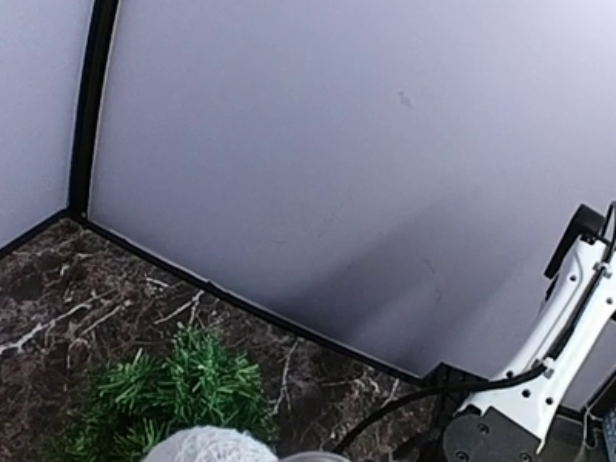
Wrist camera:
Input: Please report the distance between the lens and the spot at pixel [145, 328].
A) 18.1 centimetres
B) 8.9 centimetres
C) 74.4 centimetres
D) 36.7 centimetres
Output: C) 74.4 centimetres
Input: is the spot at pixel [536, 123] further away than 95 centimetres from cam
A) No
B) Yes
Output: A) No
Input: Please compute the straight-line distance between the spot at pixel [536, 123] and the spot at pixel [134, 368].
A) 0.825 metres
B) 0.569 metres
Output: B) 0.569 metres
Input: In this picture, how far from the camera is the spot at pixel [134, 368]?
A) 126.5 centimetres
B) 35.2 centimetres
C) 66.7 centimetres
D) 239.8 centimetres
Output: B) 35.2 centimetres
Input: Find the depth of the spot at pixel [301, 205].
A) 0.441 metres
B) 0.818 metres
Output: B) 0.818 metres
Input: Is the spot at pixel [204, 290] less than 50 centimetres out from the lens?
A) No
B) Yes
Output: A) No
